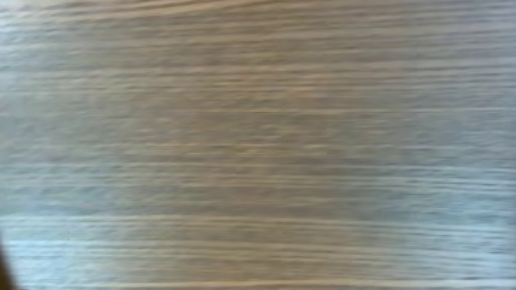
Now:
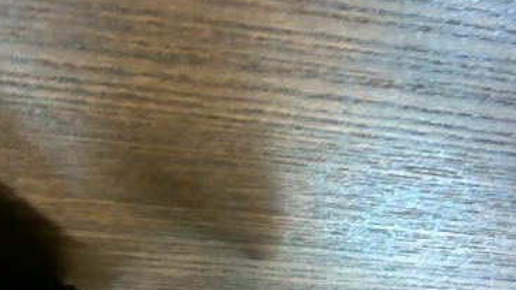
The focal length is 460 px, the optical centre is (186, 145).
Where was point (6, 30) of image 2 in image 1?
[22, 66]
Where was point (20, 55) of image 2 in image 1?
[29, 77]
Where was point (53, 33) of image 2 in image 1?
[40, 65]
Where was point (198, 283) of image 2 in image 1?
[136, 191]
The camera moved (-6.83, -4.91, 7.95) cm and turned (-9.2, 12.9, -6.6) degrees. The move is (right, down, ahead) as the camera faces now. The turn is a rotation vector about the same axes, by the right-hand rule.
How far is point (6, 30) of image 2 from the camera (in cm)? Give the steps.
Match in image 1: (22, 66)
Lens distortion: small
Corrected for the turn = (22, 66) rotated by (9.2, -12.9, 6.6) degrees = (-102, -56)
Disparity in x = -102 - 6 = -108 px
Pixels from centre = -102 - 186 = -288 px
Depth = (focal length · move right - pixels from centre · move ahead) / disparity = (460 · (-6.83) - (-288) · 7.95) / (-108) = (-3141.8 - (-2289.6)) / (-108) = -852.2 / (-108) = 7.9 cm
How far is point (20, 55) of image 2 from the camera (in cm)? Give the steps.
Match in image 1: (29, 77)
Lens distortion: small
Corrected for the turn = (29, 77) rotated by (9.2, -12.9, 6.6) degrees = (-94, -41)
Disparity in x = -94 - 20 = -114 px
Pixels from centre = -94 - 186 = -280 px
Depth = (focal length · move right - pixels from centre · move ahead) / disparity = (460 · (-6.83) - (-280) · 7.95) / (-114) = (-3141.8 - (-2226)) / (-114) = -915.8 / (-114) = 8.0 cm
